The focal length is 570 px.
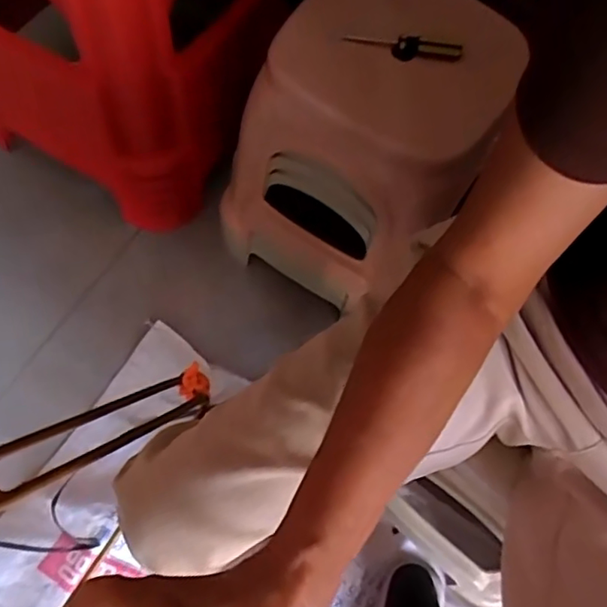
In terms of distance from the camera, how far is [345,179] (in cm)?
64.3

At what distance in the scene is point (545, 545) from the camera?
452 millimetres

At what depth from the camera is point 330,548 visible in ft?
0.791

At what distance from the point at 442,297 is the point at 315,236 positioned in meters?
0.455

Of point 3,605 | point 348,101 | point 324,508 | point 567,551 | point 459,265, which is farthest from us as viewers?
point 3,605

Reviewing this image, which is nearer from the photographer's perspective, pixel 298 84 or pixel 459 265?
pixel 459 265

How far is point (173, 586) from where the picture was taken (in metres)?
0.221

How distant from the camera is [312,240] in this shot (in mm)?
769

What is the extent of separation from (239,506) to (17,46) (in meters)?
0.644

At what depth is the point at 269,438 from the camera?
14.32 inches

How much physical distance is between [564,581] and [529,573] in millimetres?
28

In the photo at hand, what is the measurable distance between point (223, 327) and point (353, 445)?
2.205ft

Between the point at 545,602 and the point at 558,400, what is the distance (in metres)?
0.152

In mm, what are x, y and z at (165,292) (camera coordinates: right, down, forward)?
(-229, -18, 943)

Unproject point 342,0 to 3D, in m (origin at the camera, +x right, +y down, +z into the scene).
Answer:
(0.046, -0.351, 0.657)

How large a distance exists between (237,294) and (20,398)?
1.188ft

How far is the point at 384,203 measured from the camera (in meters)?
0.639

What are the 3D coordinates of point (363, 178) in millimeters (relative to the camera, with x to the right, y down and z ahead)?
(66, -137, 622)

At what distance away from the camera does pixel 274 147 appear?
687mm

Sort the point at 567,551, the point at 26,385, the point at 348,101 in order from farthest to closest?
1. the point at 26,385
2. the point at 348,101
3. the point at 567,551

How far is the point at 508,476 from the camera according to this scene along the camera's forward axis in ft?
1.757

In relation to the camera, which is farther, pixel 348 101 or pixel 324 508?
pixel 348 101

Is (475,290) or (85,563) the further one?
(85,563)
